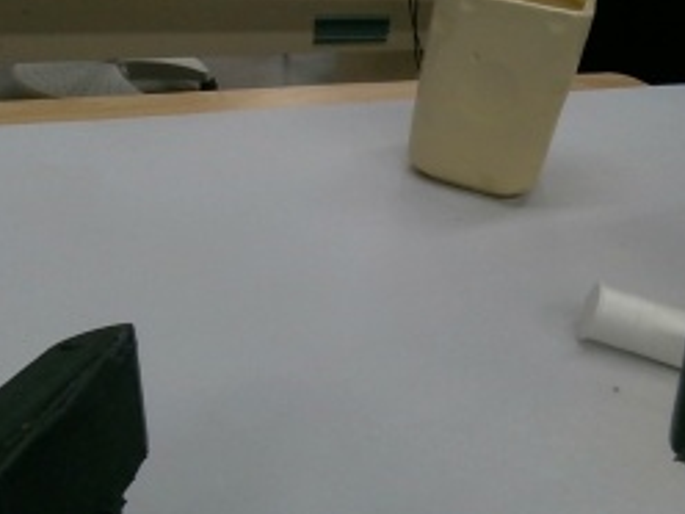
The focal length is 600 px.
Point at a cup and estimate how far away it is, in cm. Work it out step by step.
Pixel: (498, 78)
Edge pixels: (420, 69), (567, 96)
Apparent span = sqrt((567 - 420)^2 + (96 - 69)^2) = 149 px
Physical span ≈ 8.2 cm
Depth = focal length * physical span / apparent span = 600 * 8.2 / 149 = 33.0 cm
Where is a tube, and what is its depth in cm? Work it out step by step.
Pixel: (636, 321)
Edge pixels: (628, 351), (644, 298)
Apparent span = sqrt((644 - 628)^2 + (351 - 298)^2) = 55 px
Physical span ≈ 2.4 cm
Depth = focal length * physical span / apparent span = 600 * 2.4 / 55 = 26.2 cm
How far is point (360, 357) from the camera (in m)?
0.247
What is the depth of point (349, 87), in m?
0.553
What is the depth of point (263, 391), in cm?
22.7
